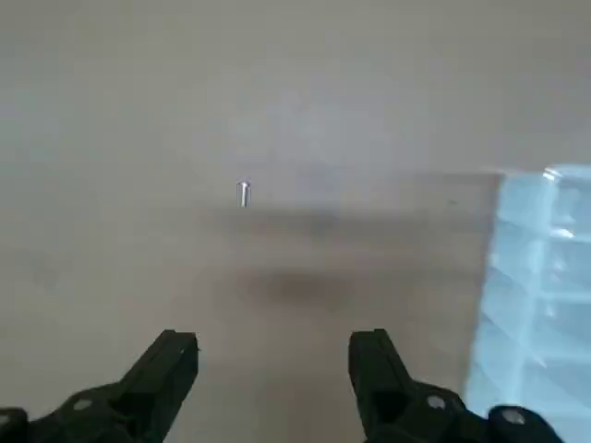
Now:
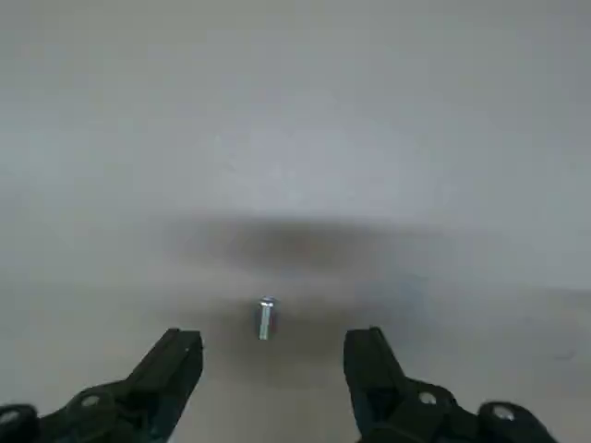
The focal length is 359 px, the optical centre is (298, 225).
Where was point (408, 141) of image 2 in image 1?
[326, 85]
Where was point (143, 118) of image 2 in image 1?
[165, 74]
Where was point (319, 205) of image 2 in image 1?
[273, 125]
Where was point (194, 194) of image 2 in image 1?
[198, 120]
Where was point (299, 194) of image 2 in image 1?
[261, 119]
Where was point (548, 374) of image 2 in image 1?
[412, 225]
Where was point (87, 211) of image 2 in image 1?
[133, 133]
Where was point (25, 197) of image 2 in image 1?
[94, 126]
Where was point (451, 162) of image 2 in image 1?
[352, 97]
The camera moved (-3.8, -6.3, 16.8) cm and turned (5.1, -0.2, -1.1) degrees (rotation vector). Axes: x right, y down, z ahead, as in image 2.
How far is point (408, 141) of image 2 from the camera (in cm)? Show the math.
Same point in image 1: (326, 85)
Lens distortion: small
Corrected for the turn = (326, 85) rotated by (-5.1, 0.2, 1.1) degrees = (329, 121)
Shift in x = 329 - 408 = -79 px
Pixels from centre = 329 - 298 = 31 px
Depth = (focal length * move right - pixels from centre * move ahead) / shift = (359 * (-3.8) - 31 * 16.8) / (-79) = (-1364.2 - 520.8) / (-79) = -1885 / (-79) = 23.9 cm
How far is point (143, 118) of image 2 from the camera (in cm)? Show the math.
Same point in image 1: (165, 74)
Lens distortion: small
Corrected for the turn = (165, 74) rotated by (-5.1, 0.2, 1.1) degrees = (173, 108)
Shift in x = 173 - 143 = 30 px
Pixels from centre = 173 - 298 = -125 px
Depth = (focal length * move right - pixels from centre * move ahead) / shift = (359 * (-3.8) - (-125) * 16.8) / 30 = (-1364.2 - (-2100)) / 30 = 735.8 / 30 = 24.5 cm
